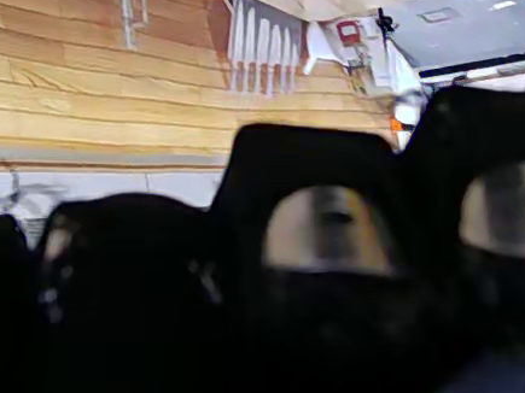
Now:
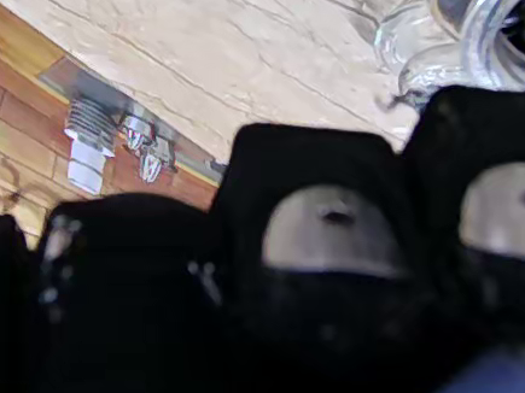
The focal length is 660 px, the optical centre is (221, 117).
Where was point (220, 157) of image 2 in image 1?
out of view
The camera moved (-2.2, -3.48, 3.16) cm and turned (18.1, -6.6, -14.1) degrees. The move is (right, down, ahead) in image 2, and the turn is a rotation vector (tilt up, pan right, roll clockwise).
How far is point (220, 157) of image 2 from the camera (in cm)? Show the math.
Match in image 1: out of view, so can't triangulate
Depth by eye: about 60.7 cm
